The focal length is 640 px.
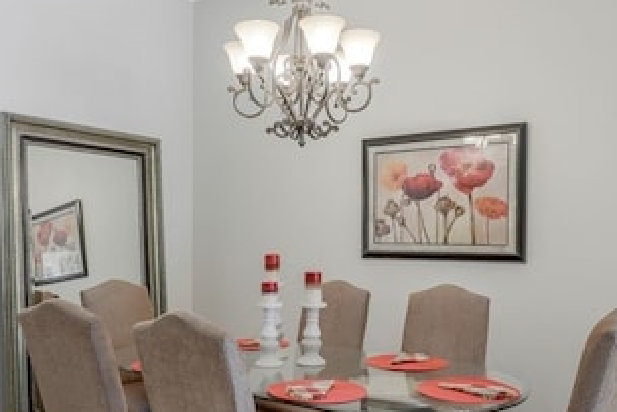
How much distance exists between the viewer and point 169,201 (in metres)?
5.14

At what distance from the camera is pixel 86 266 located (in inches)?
176

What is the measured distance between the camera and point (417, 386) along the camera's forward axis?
7.60 feet

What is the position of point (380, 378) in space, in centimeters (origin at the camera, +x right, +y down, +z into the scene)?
(29, 69, 248)

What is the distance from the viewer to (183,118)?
5282 millimetres

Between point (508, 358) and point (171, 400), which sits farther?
point (508, 358)

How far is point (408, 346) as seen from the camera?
128 inches

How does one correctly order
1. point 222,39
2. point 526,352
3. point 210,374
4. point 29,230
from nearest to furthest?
point 210,374
point 526,352
point 29,230
point 222,39

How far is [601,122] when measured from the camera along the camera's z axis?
3372 mm

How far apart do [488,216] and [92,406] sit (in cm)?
239

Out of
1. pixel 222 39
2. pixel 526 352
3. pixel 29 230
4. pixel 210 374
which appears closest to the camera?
pixel 210 374

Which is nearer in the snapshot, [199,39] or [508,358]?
[508,358]

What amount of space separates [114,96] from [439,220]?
255cm

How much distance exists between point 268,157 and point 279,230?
1.83ft

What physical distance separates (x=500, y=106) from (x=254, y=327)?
2.39 m

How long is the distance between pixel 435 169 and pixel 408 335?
112 centimetres

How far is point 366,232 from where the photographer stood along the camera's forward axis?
419 centimetres

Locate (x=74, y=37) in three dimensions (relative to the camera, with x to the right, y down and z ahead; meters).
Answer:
(-1.61, -1.14, 4.54)

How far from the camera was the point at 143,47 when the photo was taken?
500 cm

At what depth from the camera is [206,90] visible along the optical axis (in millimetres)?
5255

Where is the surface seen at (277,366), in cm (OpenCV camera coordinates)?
(-13, 69, 269)

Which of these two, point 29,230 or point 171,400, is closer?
point 171,400

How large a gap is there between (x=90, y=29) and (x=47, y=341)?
9.62 ft
